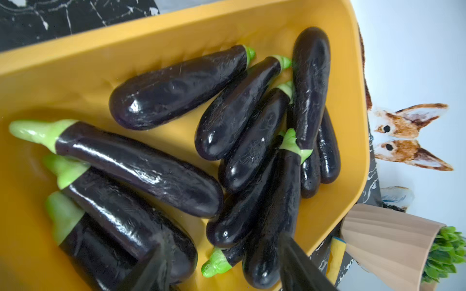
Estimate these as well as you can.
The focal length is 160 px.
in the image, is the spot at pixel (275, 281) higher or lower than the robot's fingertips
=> The spot at pixel (275, 281) is lower in the image.
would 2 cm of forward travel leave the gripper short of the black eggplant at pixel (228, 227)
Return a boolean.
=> True
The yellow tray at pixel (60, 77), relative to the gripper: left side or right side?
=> Left, I think.
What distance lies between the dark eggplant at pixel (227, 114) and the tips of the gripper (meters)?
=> Estimated at 0.098 m.
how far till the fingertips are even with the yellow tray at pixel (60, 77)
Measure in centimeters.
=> It's 3.7 cm.
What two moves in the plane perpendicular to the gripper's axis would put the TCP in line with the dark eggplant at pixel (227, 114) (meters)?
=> In the gripper frame, pointing the fingers straight at the dark eggplant at pixel (227, 114) calls for a shift of 0.001 m left and 0.046 m up.
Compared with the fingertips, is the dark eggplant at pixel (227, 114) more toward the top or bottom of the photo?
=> The dark eggplant at pixel (227, 114) is closer to the top edge than the fingertips.
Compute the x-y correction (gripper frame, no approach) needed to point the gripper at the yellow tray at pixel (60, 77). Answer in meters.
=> The alignment correction needed for the yellow tray at pixel (60, 77) in the gripper's own frame is 0.096 m left and 0.080 m up.
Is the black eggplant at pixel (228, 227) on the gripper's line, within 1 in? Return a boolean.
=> False
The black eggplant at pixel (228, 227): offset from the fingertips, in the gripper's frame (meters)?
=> The gripper should go 0.002 m right, 0.044 m down and 0.044 m forward.
